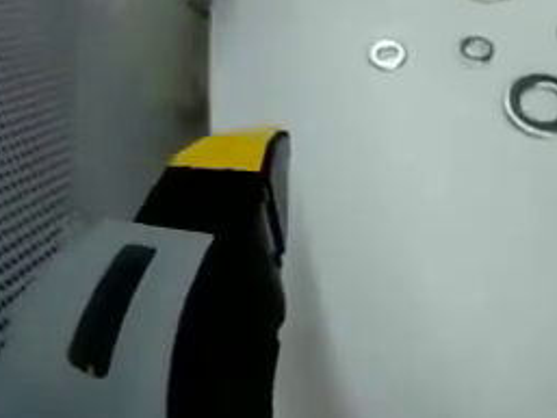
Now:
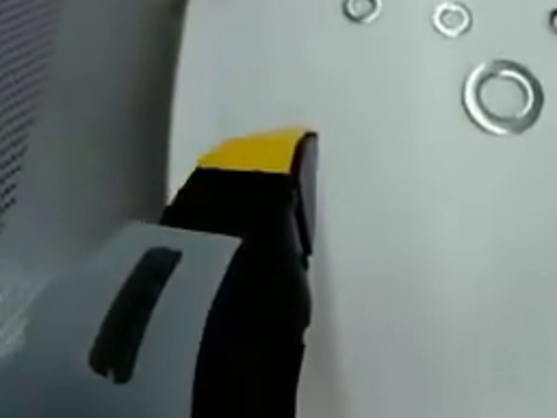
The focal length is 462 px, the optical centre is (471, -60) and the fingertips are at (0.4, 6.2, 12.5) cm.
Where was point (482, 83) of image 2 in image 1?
[519, 96]
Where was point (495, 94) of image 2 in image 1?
[534, 102]
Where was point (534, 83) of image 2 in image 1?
out of view
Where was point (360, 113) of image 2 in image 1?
[410, 145]
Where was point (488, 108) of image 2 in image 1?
[530, 116]
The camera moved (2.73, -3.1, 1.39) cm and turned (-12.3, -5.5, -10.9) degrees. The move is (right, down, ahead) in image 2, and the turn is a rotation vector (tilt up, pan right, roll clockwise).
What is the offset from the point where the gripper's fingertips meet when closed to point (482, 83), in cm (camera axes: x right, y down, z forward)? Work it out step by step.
Same point in image 1: (519, 96)
Lens distortion: small
With the camera's turn undone = (519, 96) rotated by (12.3, 5.5, 10.9) degrees = (541, 3)
Parallax in y = 3 − 83 = -80 px
Pixels from centre = 3 − (-60) = 63 px
Depth = (focal length × move down − pixels from centre × move ahead) ÷ parallax = (462 × (-3.1) − 63 × 1.39) ÷ (-80) = (-1432.2 − 87.57) ÷ (-80) = -1519.77 ÷ (-80) = 19.0 cm
Right of the camera ≈ 0.5 cm
Down from the camera ≈ 6.1 cm
Offset = (right, down, depth) − fingertips = (0.5, 6.1, 19.0) − (0.4, 6.2, 12.5) = (0.1, -0.1, 6.5) cm
Between the fingers? no
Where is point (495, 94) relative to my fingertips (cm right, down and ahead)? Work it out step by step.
Same point in image 1: (534, 102)
Lens distortion: small
With the camera's turn undone = (534, 102) rotated by (12.3, 5.5, 10.9) degrees = (554, 12)
Parallax in y = 12 − 94 = -82 px
Pixels from centre = 12 − (-60) = 72 px
Depth = (focal length × move down − pixels from centre × move ahead) ÷ parallax = (462 × (-3.1) − 72 × 1.39) ÷ (-82) = (-1432.2 − 100.08) ÷ (-82) = -1532.28 ÷ (-82) = 18.7 cm
Right of the camera ≈ 1.0 cm
Down from the camera ≈ 6.5 cm
Offset = (right, down, depth) − fingertips = (1.0, 6.5, 18.7) − (0.4, 6.2, 12.5) = (0.6, 0.3, 6.2) cm
Between the fingers? no
